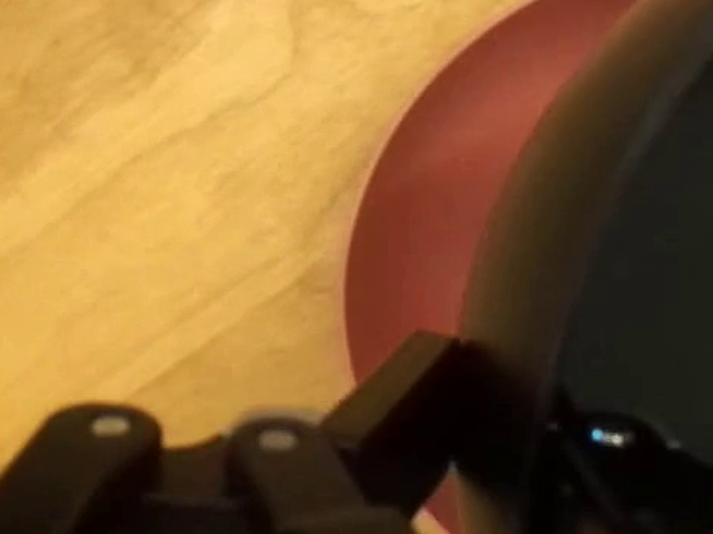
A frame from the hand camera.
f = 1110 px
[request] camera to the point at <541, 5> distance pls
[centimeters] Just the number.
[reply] 27.4
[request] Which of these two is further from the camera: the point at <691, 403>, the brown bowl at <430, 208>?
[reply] brown bowl at <430, 208>
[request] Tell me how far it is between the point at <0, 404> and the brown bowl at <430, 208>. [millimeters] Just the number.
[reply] 184
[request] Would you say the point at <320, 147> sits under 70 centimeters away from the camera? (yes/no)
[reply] yes
